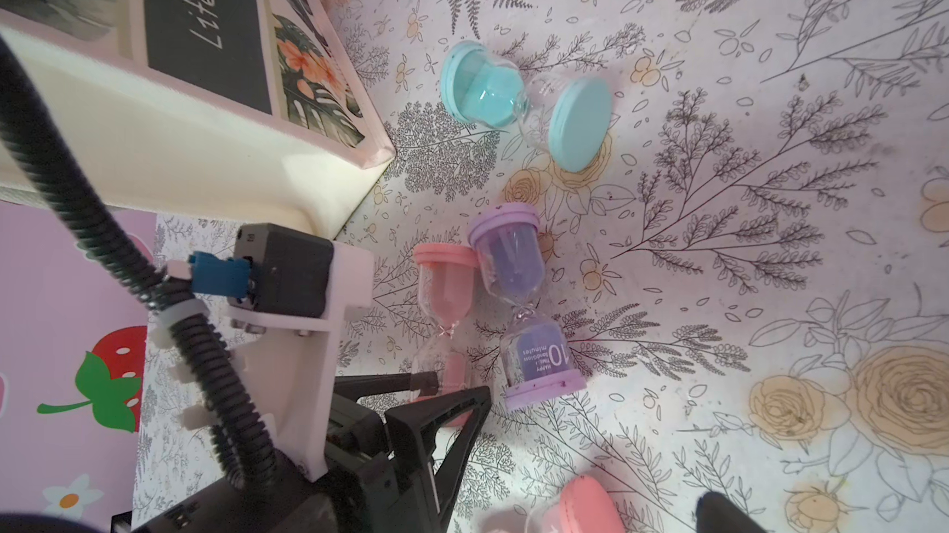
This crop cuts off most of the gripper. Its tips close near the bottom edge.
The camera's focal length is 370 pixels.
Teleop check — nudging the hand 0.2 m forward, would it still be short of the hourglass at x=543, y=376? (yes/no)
No.
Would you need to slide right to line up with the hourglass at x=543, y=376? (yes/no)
Yes.
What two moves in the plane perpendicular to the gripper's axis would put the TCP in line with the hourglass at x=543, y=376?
0.014 m to the right, 0.021 m down.
